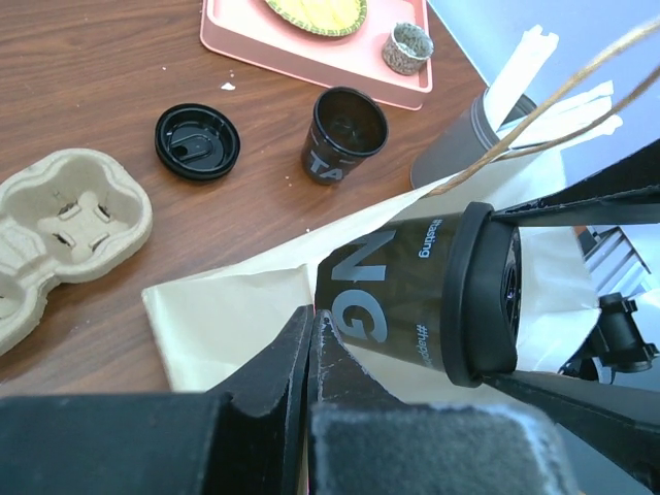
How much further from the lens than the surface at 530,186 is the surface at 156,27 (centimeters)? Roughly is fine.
26 cm.

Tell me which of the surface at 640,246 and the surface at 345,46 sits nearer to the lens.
The surface at 345,46.

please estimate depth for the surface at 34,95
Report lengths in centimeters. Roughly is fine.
42 cm.

